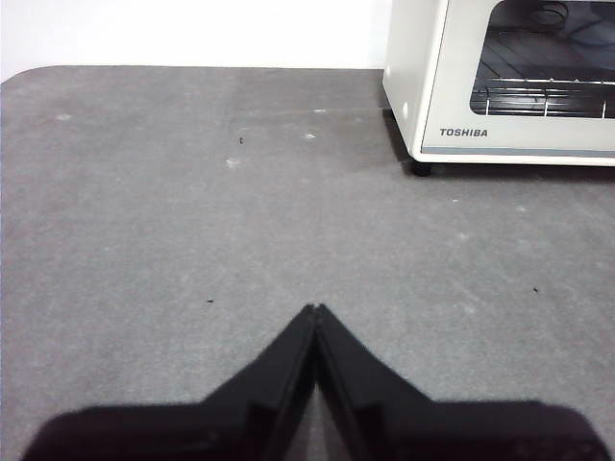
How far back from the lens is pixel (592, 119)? 36.6 cm
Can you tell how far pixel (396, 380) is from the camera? 8.4 cm
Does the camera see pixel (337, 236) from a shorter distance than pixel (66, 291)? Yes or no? no
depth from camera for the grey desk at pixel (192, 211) 35.7 cm
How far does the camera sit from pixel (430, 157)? 38.5 cm
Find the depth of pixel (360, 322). 26.8 cm
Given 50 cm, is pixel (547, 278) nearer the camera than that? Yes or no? yes
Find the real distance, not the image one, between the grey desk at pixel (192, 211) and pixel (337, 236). 12.1 cm
